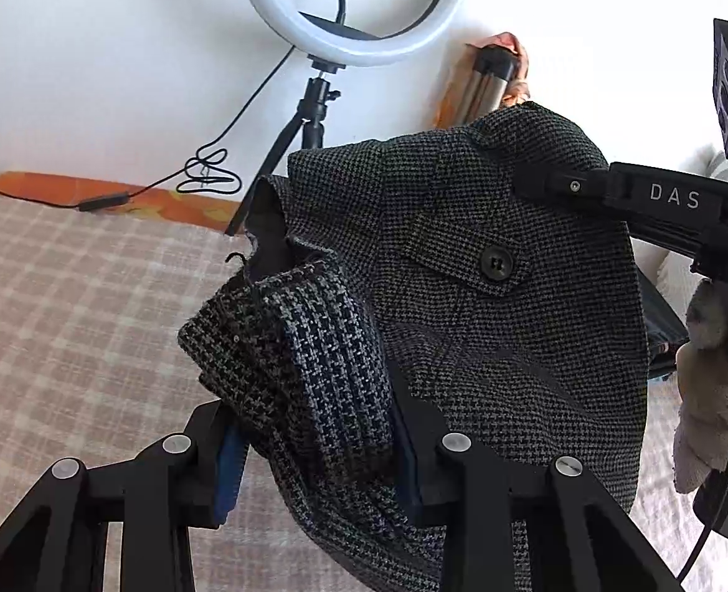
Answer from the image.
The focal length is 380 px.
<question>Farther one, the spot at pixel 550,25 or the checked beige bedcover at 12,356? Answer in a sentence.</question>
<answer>Of the pair the spot at pixel 550,25 and the checked beige bedcover at 12,356, the one farther out is the spot at pixel 550,25.</answer>
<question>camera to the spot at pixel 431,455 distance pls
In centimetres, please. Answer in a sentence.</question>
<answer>The spot at pixel 431,455 appears at a camera distance of 8.1 cm.</answer>
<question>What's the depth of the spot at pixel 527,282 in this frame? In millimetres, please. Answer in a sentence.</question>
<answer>Along the camera's viewing axis, the spot at pixel 527,282 is 163 mm out.</answer>
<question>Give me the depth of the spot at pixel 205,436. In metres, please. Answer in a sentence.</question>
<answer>Measured from the camera, the spot at pixel 205,436 is 0.081 m away.</answer>
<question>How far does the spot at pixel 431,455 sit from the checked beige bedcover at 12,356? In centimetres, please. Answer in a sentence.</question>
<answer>The estimated distance from the spot at pixel 431,455 to the checked beige bedcover at 12,356 is 31.6 cm.</answer>
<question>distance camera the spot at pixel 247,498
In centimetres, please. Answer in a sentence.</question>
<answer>In camera coordinates, the spot at pixel 247,498 has a depth of 21.5 cm.</answer>
